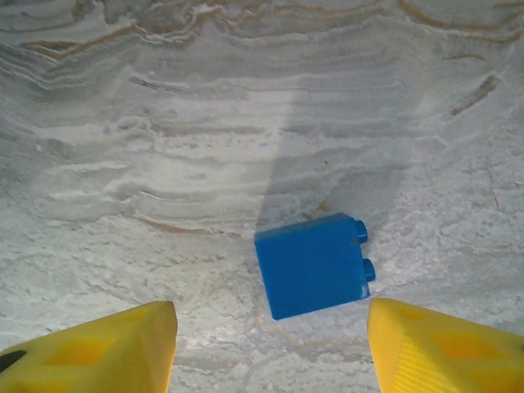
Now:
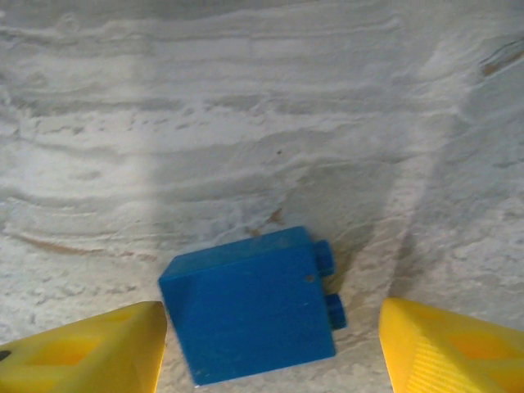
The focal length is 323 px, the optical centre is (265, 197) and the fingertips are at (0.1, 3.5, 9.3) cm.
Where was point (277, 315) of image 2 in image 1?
[331, 268]
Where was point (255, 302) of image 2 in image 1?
[316, 258]
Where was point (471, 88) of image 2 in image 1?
[445, 122]
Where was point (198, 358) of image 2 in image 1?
[275, 299]
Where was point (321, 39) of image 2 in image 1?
[353, 92]
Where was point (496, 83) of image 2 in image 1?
[460, 120]
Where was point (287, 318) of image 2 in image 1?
[337, 270]
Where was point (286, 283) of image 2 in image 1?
[337, 245]
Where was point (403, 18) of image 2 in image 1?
[401, 81]
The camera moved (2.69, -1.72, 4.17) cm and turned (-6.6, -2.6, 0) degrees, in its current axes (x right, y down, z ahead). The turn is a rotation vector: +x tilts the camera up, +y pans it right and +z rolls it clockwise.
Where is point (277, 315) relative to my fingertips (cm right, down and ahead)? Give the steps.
Same point in image 1: (331, 268)
Lens distortion: small
Corrected for the turn = (331, 268) rotated by (6.6, 2.6, 0) degrees = (345, 230)
Disparity in y = 230 - 315 = -85 px
Pixels from centre = 230 - 197 = 33 px
Depth = (focal length * move down - pixels from centre * move ahead) / disparity = (323 * (-1.72) - 33 * 4.17) / (-85) = (-555.56 - 137.61) / (-85) = -693.17 / (-85) = 8.2 cm
Right of the camera = (x - centre x) * depth / focal length = (277 - 265) * 8.2 / 323 = 0.3 cm
Down from the camera = (y - centre y) * depth / focal length = (315 - 197) * 8.2 / 323 = 3.0 cm
Offset = (right, down, depth) - fingertips = (0.3, 3.0, 8.2) - (0.1, 3.5, 9.3) = (0.2, -0.5, -1.1) cm
Would the fingertips close on that exact spot? yes
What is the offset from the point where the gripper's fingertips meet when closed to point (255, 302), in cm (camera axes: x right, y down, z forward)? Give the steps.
Same point in image 1: (316, 258)
Lens distortion: small
Corrected for the turn = (316, 258) rotated by (6.6, 2.6, 0) degrees = (330, 220)
Disparity in y = 220 - 302 = -82 px
Pixels from centre = 220 - 197 = 23 px
Depth = (focal length * move down - pixels from centre * move ahead) / disparity = (323 * (-1.72) - 23 * 4.17) / (-82) = (-555.56 - 95.91) / (-82) = -651.47 / (-82) = 7.9 cm
Right of the camera = (x - centre x) * depth / focal length = (255 - 265) * 7.9 / 323 = -0.2 cm
Down from the camera = (y - centre y) * depth / focal length = (302 - 197) * 7.9 / 323 = 2.6 cm
Offset = (right, down, depth) - fingertips = (-0.2, 2.6, 7.9) - (0.1, 3.5, 9.3) = (-0.3, -0.9, -1.4) cm
Would the fingertips close on that exact spot? maybe
